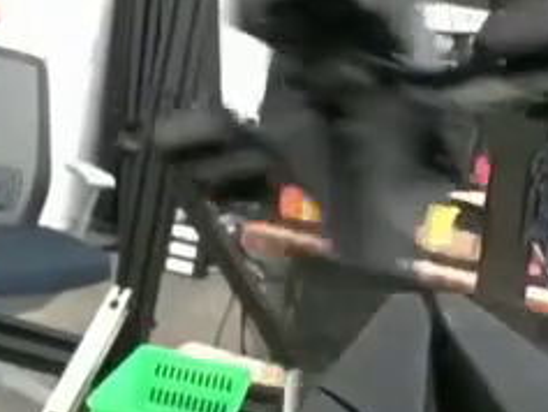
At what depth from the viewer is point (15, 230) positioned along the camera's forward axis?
2.938 metres

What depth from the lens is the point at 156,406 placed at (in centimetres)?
72.3

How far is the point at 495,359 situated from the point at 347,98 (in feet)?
0.708

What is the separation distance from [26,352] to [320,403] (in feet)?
2.596

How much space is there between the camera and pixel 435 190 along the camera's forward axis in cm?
29.2

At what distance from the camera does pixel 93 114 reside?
3875mm

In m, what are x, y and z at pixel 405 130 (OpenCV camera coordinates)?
(0.051, -0.029, 0.287)

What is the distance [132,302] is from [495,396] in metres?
0.751

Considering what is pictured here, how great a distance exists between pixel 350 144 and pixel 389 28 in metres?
0.047

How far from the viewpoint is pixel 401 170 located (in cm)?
28.4

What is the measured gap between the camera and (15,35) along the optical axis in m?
3.856

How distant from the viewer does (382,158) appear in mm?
282

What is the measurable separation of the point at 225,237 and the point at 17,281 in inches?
73.79

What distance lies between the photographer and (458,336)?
0.087 m

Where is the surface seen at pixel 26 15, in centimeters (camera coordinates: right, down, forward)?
(-118.3, -92.6, 384.0)

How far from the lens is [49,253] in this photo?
2.753 m

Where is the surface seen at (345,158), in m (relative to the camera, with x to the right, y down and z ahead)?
(0.028, -0.018, 0.285)
